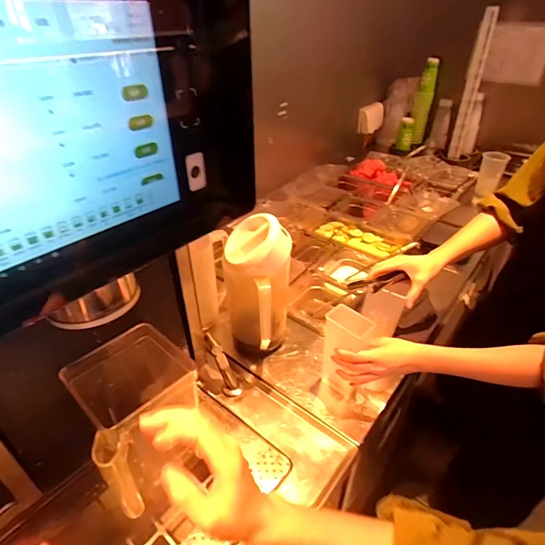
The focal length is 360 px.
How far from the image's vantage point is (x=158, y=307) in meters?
0.609

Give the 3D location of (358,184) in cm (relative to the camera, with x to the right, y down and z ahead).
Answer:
(36.6, -37.3, 154.3)

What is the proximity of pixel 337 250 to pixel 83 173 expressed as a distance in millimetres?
916

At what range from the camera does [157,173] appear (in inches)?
12.80

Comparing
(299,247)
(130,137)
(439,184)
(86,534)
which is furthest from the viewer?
(439,184)

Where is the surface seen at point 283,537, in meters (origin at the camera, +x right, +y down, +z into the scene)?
(0.009, 0.228, 0.311)

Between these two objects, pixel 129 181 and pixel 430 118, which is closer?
pixel 129 181

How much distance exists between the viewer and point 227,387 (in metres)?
0.740

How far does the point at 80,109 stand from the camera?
258 mm

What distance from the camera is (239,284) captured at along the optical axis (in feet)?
2.255

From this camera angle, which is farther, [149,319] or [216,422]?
[149,319]

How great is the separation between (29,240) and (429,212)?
1.218m

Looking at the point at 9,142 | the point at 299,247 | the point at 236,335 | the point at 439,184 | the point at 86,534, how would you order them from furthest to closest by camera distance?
the point at 439,184
the point at 299,247
the point at 236,335
the point at 86,534
the point at 9,142

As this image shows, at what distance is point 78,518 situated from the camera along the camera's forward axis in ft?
1.811

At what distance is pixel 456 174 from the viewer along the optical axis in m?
1.465

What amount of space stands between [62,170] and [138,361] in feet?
1.319

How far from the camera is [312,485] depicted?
595 millimetres

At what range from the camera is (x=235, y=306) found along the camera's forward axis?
2.428 ft

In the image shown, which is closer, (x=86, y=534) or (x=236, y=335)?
(x=86, y=534)

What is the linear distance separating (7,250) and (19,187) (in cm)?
4.6

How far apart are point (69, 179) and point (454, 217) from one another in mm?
1400

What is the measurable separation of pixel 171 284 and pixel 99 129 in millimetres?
360

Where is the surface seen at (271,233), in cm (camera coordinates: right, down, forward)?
(-0.3, -7.2, 66.2)
